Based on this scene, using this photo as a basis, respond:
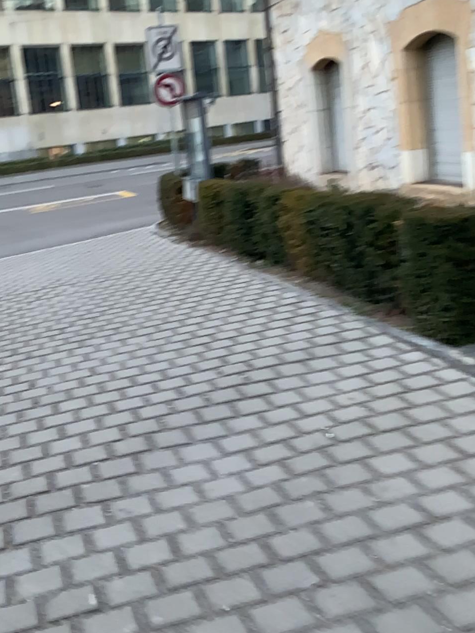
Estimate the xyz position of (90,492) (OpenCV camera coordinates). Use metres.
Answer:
(-0.63, 0.75, 3.46)

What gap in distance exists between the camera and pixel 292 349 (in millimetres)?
5053

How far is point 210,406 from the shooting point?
4299 millimetres

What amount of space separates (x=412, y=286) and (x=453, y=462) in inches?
65.1

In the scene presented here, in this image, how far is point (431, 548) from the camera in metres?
2.73

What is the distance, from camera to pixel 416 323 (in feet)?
16.3

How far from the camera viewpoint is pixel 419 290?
4761 mm

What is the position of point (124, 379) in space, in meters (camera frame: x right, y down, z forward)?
(-0.69, 0.38, 4.85)

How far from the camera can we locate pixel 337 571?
267cm

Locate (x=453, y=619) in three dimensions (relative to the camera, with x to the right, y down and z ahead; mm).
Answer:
(604, 845, 2358)

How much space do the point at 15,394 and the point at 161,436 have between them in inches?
49.9

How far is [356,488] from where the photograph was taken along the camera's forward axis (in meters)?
3.22

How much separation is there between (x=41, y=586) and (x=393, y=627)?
1.20 meters

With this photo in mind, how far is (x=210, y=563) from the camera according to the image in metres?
2.81

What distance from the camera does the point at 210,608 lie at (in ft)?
8.35
